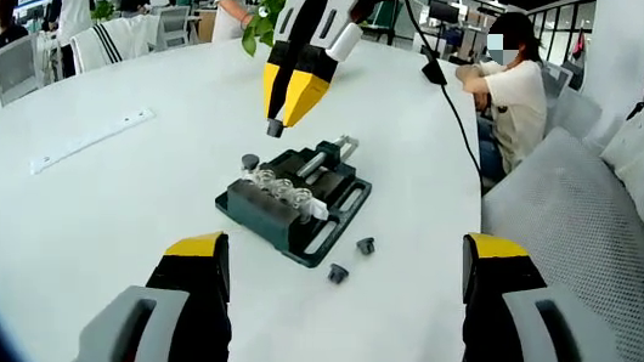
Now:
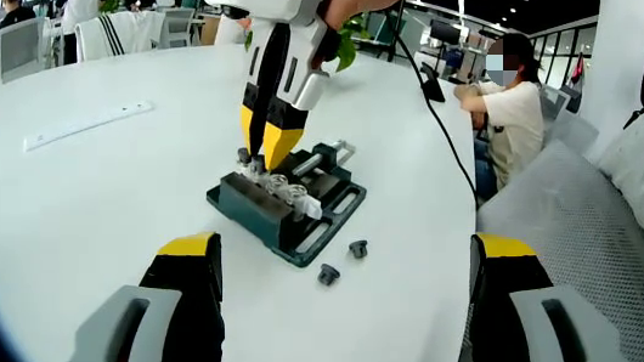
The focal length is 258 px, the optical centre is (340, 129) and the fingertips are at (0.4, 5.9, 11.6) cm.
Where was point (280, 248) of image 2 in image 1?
[289, 250]
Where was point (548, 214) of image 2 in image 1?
[551, 205]
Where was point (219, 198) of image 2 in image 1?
[227, 204]
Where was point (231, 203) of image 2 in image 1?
[239, 209]
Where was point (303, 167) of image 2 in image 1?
[307, 167]
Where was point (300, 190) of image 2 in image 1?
[305, 193]
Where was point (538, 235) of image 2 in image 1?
[541, 226]
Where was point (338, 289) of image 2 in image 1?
[346, 288]
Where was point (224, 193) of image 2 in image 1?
[231, 200]
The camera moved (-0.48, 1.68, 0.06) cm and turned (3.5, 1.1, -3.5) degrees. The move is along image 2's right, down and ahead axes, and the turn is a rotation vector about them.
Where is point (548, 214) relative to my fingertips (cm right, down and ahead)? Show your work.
Same point in image 1: (551, 205)
Lens distortion: too large to triangulate
Depth by eye: about 21.8 cm
Right of the camera: about 24.6 cm
Down from the camera: about 10.1 cm
Offset = (right, down, depth) - fingertips = (24.6, 10.1, 21.8) - (0.4, 5.9, 11.6) = (24.2, 4.2, 10.2) cm
Would closing now pinch that exact spot? no
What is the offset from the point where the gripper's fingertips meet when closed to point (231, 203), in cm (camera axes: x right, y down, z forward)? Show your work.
Same point in image 1: (239, 209)
Lens distortion: small
Corrected for the turn = (239, 209) rotated by (-3.5, -1.1, 3.5) degrees = (226, 221)
Parallax in y = 221 - 203 = 18 px
Pixels from centre = 221 - 129 = 92 px
Depth = (focal length * move down - pixels from centre * move ahead) / parallax = (258 * 1.68 - 92 * 0.06) / 18 = (433.44 - 5.52) / 18 = 427.92 / 18 = 23.8 cm
Right of the camera: about -11.1 cm
Down from the camera: about 7.5 cm
Offset = (right, down, depth) - fingertips = (-11.1, 7.5, 23.8) - (0.4, 5.9, 11.6) = (-11.5, 1.6, 12.2) cm
Would closing now pinch that exact spot? no
